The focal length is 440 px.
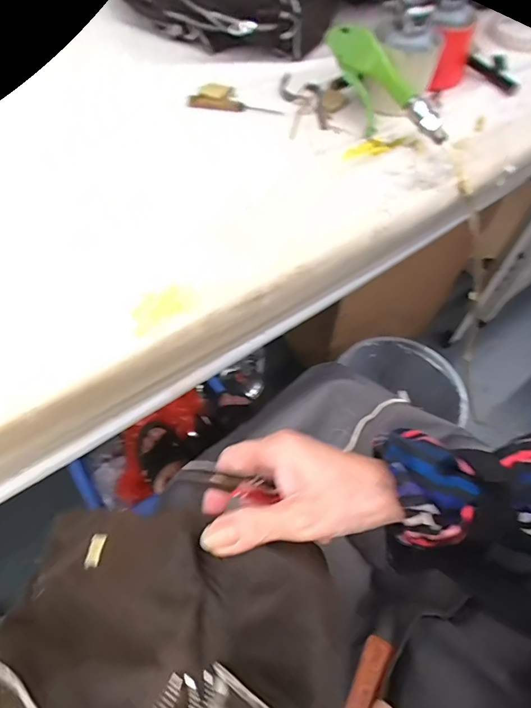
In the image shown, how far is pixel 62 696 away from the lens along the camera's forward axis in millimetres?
224

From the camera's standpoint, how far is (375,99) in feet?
1.590

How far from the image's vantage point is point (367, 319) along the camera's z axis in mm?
996

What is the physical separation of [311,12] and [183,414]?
0.660 m

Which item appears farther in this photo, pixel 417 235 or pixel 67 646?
pixel 417 235

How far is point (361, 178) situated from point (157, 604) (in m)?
0.441

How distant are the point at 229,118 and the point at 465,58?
0.910ft

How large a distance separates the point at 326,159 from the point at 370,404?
281 millimetres

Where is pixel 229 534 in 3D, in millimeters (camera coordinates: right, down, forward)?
(-19, 96, 234)

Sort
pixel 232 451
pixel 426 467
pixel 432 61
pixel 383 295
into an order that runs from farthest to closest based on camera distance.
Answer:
pixel 383 295 → pixel 432 61 → pixel 232 451 → pixel 426 467

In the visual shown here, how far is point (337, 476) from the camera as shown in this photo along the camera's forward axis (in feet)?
0.825

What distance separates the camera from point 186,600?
232mm

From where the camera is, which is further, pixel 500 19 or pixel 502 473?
pixel 500 19

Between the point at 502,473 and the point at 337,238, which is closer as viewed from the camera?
the point at 502,473

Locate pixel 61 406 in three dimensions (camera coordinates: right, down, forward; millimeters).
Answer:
(-163, 42, 353)

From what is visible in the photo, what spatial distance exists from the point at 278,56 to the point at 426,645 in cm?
66.3

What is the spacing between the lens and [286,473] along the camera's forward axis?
10.07 inches

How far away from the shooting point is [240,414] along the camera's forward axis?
2.682 ft

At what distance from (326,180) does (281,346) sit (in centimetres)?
54.4

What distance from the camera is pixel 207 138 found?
1.799ft

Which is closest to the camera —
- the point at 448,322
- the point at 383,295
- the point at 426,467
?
the point at 426,467

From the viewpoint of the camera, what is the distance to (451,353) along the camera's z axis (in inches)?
40.73

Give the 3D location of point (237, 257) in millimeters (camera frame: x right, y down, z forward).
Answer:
(-40, -137, 628)
